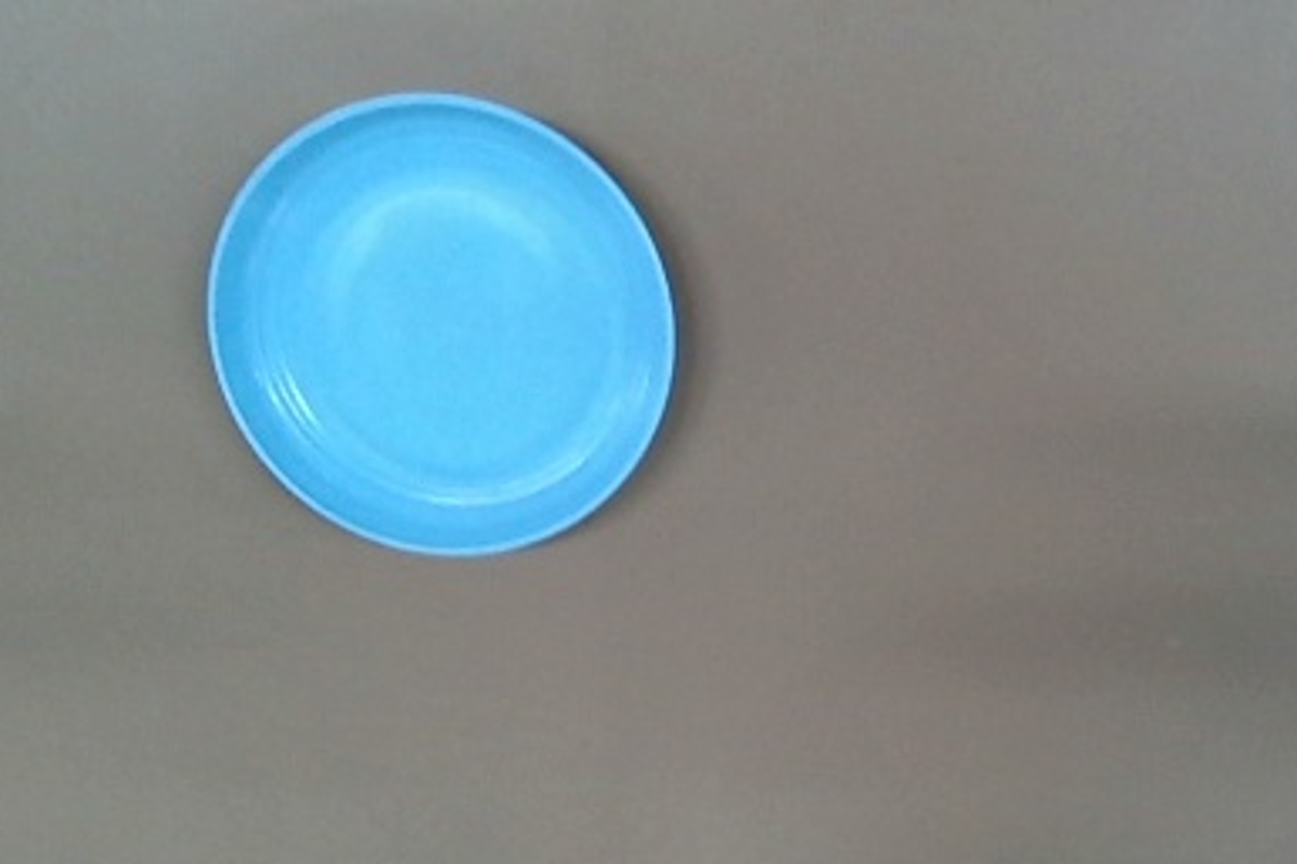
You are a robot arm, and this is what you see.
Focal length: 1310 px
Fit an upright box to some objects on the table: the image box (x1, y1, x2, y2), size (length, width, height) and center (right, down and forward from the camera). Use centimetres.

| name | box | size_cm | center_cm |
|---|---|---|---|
| blue plate | [208, 94, 675, 555] | [19.4, 19.4, 1.9] | [-8.7, -4.4, 58.6] |

